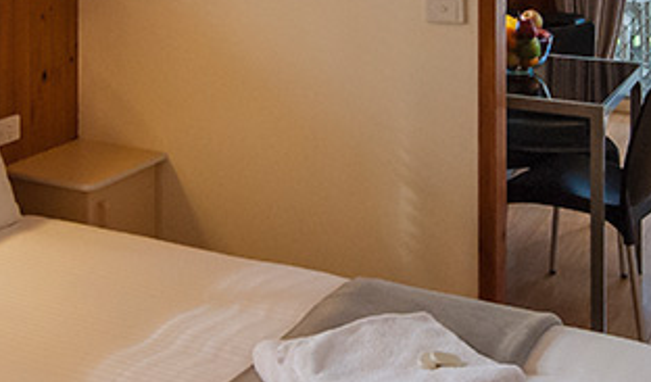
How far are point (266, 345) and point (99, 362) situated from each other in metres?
0.35

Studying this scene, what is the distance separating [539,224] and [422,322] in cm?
288

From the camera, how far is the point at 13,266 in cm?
280

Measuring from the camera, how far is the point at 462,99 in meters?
3.30

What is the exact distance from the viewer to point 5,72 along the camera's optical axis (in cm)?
355

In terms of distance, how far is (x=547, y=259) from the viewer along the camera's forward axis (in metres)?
4.57

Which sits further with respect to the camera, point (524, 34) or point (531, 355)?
point (524, 34)

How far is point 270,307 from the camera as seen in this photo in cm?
253

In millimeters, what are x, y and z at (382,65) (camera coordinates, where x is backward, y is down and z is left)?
(-3407, -366, -168)

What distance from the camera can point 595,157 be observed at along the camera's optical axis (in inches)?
134

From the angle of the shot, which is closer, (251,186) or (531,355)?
(531,355)

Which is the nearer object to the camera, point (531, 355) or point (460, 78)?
point (531, 355)

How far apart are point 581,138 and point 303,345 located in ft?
5.53

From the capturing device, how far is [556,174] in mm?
3753

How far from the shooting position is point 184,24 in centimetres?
368

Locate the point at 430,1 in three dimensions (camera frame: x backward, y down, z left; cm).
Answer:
(-329, -54, -30)

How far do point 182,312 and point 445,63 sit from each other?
1.19 m

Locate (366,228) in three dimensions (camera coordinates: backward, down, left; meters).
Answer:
(-3.54, 0.11, -0.12)

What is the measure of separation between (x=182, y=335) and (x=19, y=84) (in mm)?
1513

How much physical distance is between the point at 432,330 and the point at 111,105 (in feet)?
6.50

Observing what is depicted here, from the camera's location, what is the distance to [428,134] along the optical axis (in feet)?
11.1
